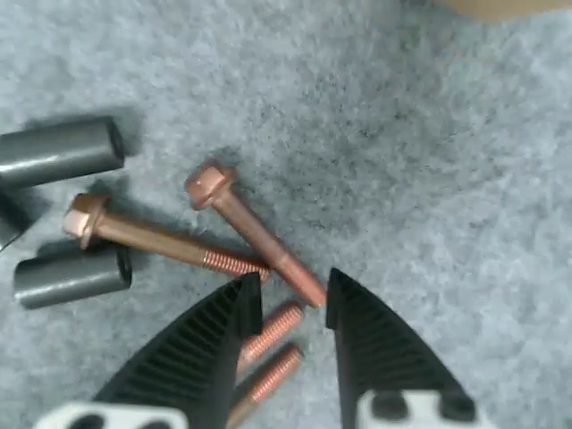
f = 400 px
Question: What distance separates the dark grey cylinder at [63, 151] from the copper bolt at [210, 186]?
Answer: 46mm.

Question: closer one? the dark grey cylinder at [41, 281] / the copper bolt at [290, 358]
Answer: The dark grey cylinder.

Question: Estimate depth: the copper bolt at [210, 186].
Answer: 139mm.

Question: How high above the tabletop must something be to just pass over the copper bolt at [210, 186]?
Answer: 15mm.

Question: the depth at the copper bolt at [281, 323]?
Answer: 165mm.

